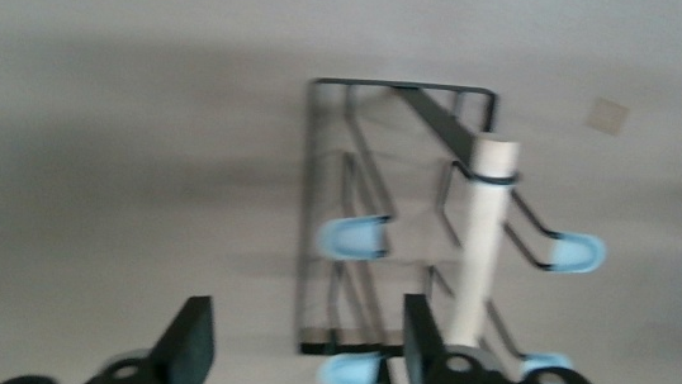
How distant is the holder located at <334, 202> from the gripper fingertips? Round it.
8 inches
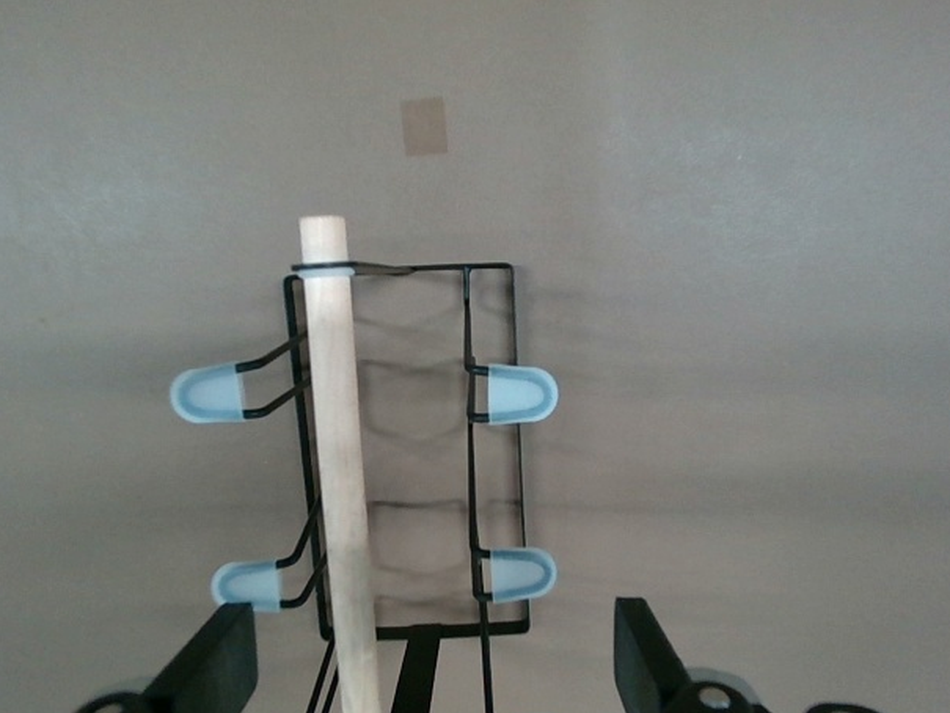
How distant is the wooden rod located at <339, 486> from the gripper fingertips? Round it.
2 inches
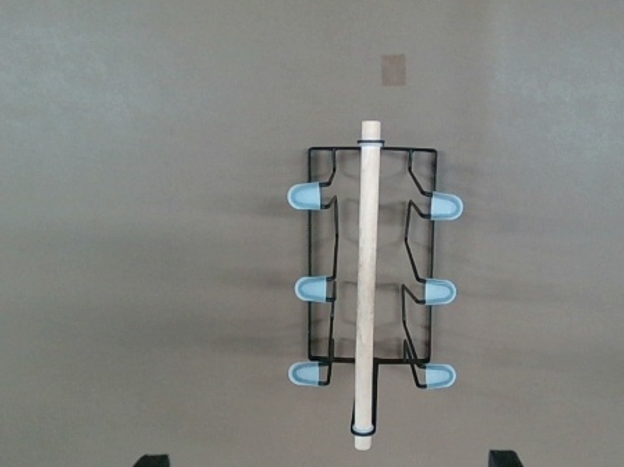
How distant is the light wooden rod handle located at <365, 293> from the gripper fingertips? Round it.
10 inches
